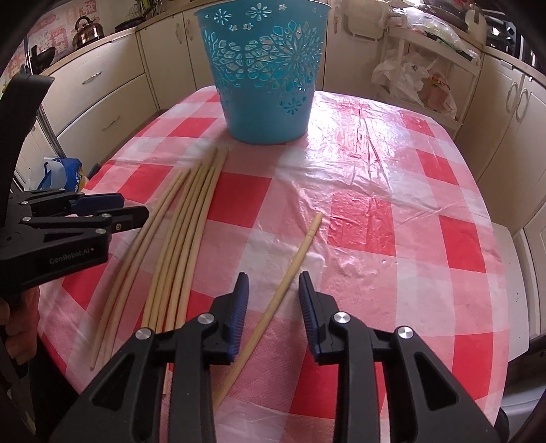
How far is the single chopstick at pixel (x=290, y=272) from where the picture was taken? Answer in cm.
13 centimetres
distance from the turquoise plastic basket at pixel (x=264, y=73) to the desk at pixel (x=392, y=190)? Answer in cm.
16 centimetres
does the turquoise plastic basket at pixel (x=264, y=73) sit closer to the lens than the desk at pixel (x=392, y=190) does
yes
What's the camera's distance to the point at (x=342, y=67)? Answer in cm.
70 centimetres
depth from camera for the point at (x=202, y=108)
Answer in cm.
29 centimetres
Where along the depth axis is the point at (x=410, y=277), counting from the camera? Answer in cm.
12 centimetres
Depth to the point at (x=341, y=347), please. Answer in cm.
7 centimetres
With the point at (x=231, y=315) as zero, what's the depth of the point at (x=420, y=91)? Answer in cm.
47 centimetres
